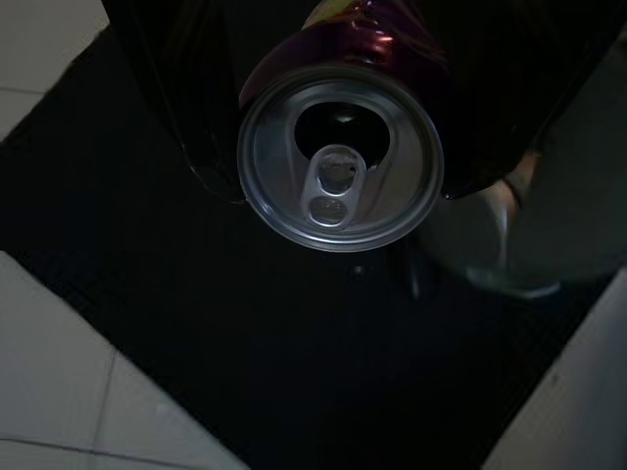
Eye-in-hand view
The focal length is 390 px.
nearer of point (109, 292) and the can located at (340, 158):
can located at (340, 158)
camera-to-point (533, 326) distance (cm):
62.5
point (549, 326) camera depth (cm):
62.4
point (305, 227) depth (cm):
9.8
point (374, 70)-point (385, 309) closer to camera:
point (374, 70)
